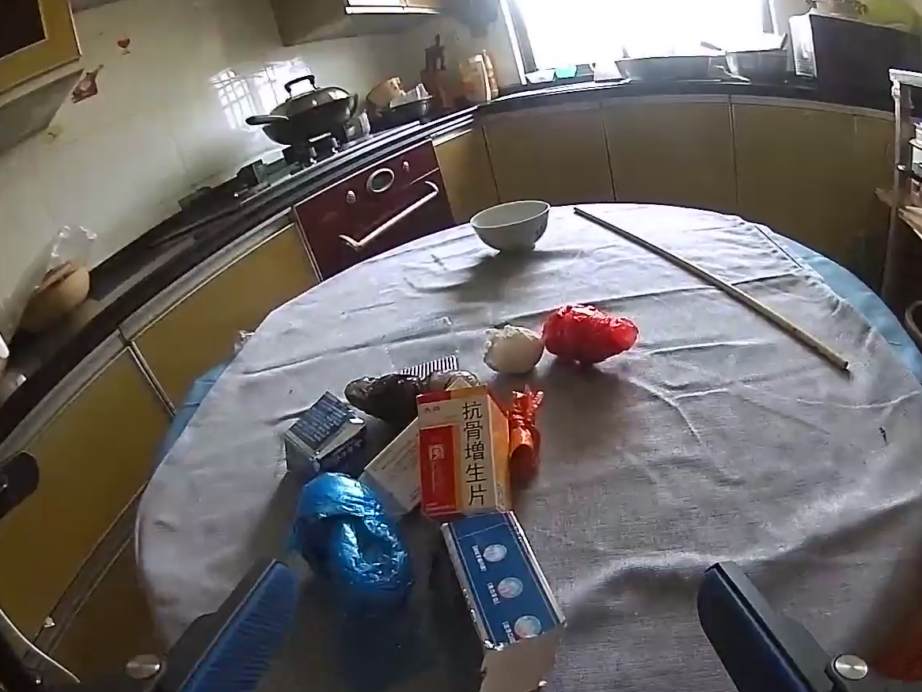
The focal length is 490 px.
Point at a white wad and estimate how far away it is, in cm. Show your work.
Location: (514, 349)
Opposite edges: (485, 346), (542, 355)
Apparent size = √((542 - 485)² + (355 - 346)²) = 58 px
Real size ≈ 5.3 cm
Distance from the camera = focal length × real size / apparent size = 490 × 5.3 / 58 = 44.8 cm
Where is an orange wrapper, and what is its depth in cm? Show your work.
Location: (523, 428)
Opposite edges: (517, 487), (523, 389)
Apparent size = √((523 - 517)² + (487 - 389)²) = 98 px
Real size ≈ 7.6 cm
Distance from the camera = focal length × real size / apparent size = 490 × 7.6 / 98 = 38.0 cm
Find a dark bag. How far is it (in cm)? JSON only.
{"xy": [389, 394], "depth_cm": 40.1}
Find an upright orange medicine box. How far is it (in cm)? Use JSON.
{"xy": [461, 452], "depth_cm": 30.2}
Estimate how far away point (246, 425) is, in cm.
50.1
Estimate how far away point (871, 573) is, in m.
0.213
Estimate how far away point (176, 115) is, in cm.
98.6
